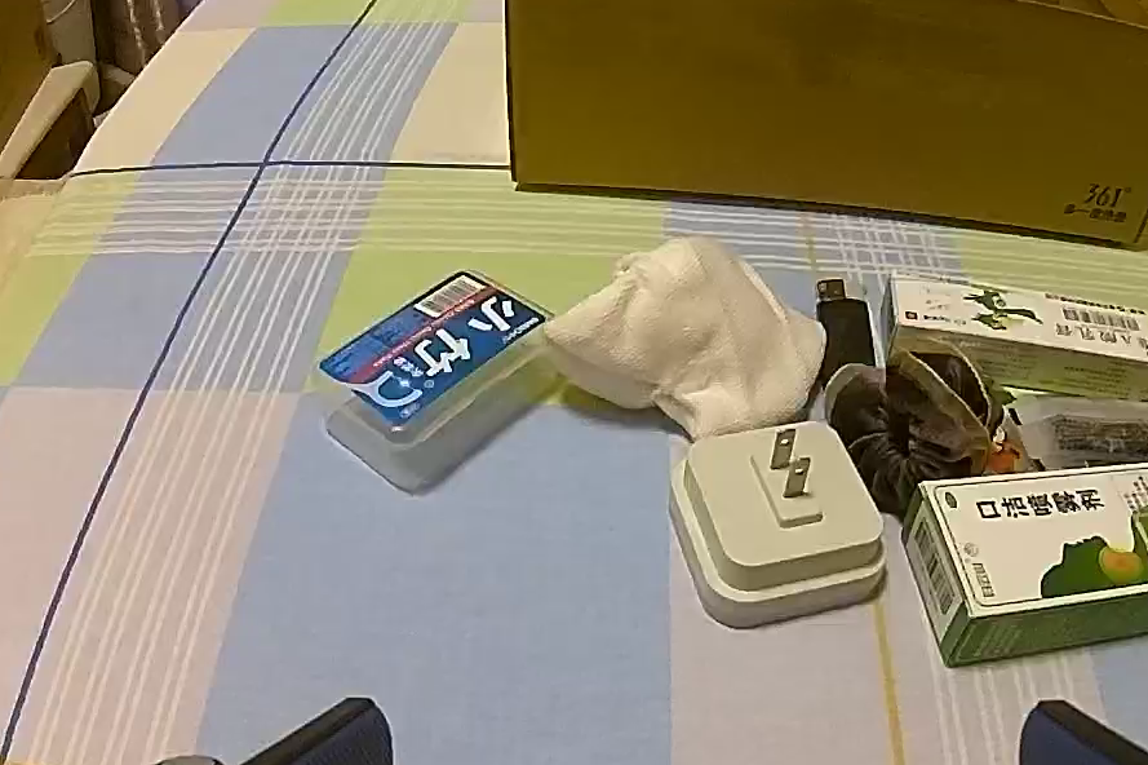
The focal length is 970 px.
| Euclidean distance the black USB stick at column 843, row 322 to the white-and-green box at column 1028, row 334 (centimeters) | 8.0 |
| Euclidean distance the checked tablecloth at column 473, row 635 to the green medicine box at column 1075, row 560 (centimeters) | 20.0 |
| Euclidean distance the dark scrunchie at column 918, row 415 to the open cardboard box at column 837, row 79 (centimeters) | 18.8 |
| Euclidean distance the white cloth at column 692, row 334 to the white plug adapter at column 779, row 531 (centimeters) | 8.3 |
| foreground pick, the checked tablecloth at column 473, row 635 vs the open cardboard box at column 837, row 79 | checked tablecloth |
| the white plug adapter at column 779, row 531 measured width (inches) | 2.6 |
